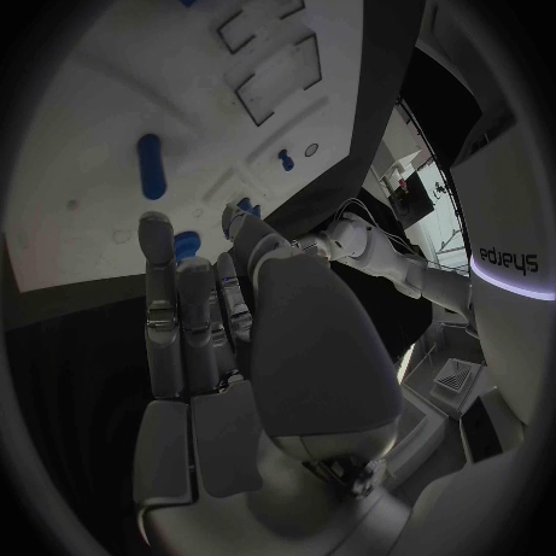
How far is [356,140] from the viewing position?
0.239 meters

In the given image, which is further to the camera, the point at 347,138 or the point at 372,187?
the point at 372,187

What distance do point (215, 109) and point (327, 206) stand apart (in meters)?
0.487

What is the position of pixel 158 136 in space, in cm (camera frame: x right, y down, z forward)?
(-8.2, -7.9, 7.7)

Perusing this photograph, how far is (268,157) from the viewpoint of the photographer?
178mm

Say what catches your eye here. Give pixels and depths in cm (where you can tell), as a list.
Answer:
- blue peg (151, 164): 7.3 cm
- board (97, 126)

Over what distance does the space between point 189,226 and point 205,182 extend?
0.230ft

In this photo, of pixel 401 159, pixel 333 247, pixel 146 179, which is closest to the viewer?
pixel 146 179

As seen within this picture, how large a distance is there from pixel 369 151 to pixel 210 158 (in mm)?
356

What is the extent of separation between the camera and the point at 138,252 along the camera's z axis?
0.544 feet

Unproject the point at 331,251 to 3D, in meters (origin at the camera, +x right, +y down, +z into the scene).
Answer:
(0.131, -0.053, 0.386)

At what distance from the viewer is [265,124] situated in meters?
0.135

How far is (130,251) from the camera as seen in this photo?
0.153 meters

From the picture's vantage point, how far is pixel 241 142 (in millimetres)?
142

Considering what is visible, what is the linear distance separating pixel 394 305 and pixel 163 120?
1.645m

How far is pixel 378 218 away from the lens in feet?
4.081

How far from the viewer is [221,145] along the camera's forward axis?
13.0 centimetres

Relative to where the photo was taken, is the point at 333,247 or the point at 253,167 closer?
the point at 253,167
